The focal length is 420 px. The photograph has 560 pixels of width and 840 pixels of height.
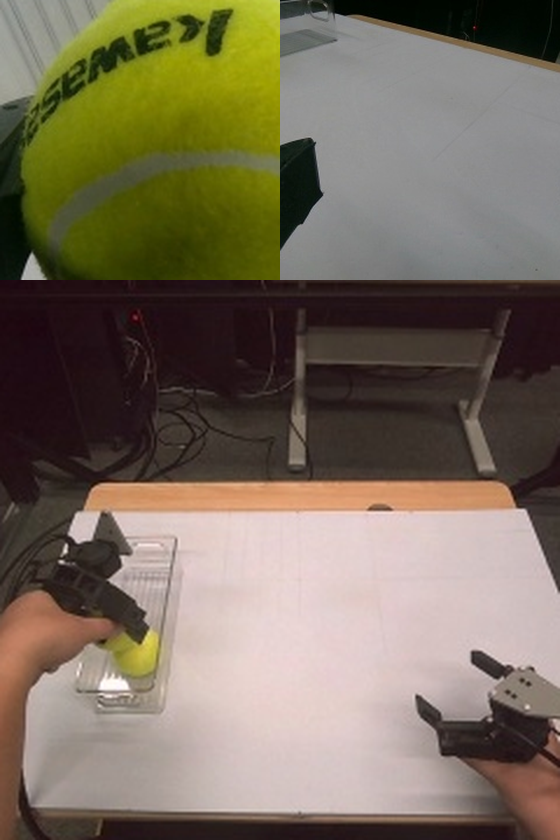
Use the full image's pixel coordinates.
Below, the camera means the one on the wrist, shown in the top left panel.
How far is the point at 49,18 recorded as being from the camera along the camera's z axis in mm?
189

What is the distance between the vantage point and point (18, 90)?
0.195m

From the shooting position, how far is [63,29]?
0.190 m

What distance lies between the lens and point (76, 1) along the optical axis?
188 mm

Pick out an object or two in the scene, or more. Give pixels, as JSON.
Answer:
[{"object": "tennis ball", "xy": [205, 179]}]

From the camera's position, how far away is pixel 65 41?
19.1 cm

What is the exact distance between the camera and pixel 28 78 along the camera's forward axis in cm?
19.5

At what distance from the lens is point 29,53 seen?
19.2 cm

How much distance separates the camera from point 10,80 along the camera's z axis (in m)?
0.194
